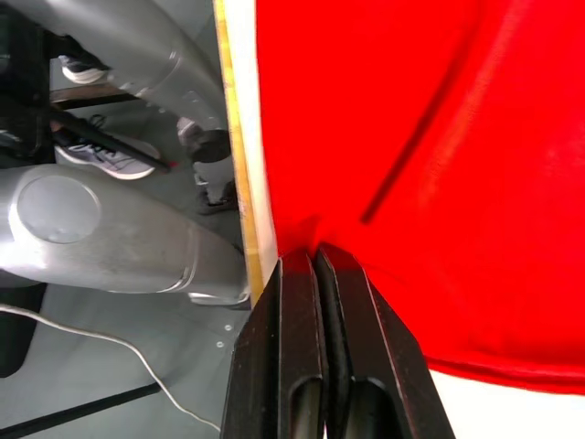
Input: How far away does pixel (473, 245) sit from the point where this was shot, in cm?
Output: 10.5 cm
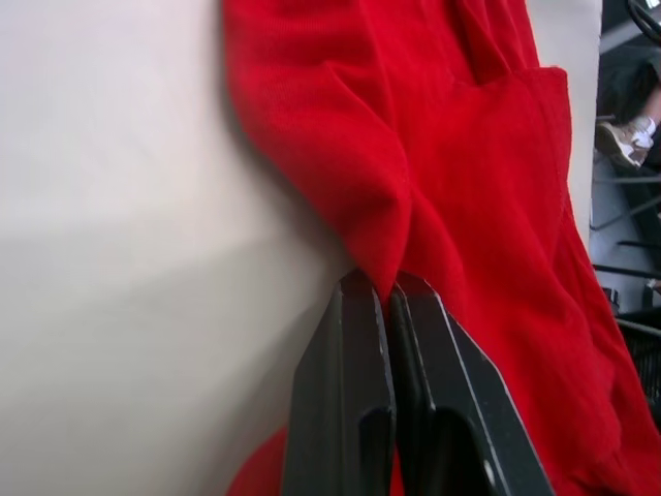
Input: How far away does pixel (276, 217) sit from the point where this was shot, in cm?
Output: 9.2 cm
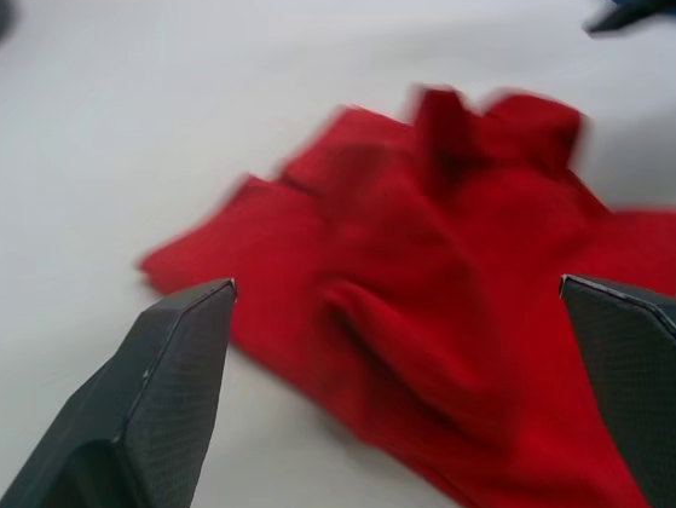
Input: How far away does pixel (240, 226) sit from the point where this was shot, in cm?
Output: 21.8 cm
